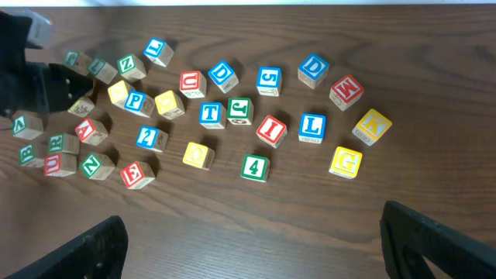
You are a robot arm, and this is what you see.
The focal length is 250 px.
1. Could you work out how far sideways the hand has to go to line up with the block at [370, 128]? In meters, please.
0.150 meters to the right to line up with the block at [370, 128].
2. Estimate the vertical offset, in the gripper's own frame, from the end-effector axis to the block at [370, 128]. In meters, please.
In the gripper's frame, the vertical correction needed to align with the block at [370, 128] is 0.043 meters down.
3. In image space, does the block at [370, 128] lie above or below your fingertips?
In the photo, the block at [370, 128] is above the fingertips.
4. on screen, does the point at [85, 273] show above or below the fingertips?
In the shot, the point at [85, 273] is below the fingertips.
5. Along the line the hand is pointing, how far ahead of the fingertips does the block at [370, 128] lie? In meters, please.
The block at [370, 128]: 0.209 meters.
